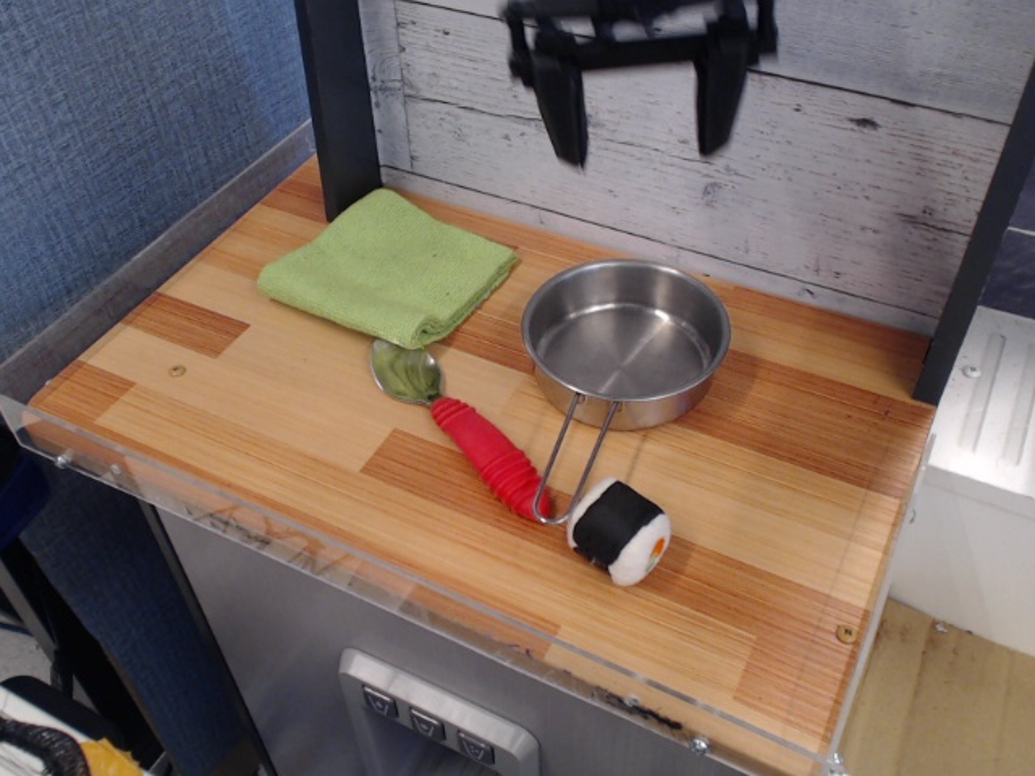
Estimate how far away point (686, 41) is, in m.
0.372
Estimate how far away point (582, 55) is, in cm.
37.7
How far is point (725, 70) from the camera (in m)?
0.367
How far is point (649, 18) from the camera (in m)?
0.356
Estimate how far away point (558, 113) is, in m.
0.386
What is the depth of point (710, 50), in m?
0.365
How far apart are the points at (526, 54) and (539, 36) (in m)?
0.009
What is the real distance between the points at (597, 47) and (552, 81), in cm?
2.2
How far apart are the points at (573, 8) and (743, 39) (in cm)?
6.3
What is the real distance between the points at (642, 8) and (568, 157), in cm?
6.8
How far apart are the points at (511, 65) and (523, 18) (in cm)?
2.1
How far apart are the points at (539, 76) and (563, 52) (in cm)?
1.4
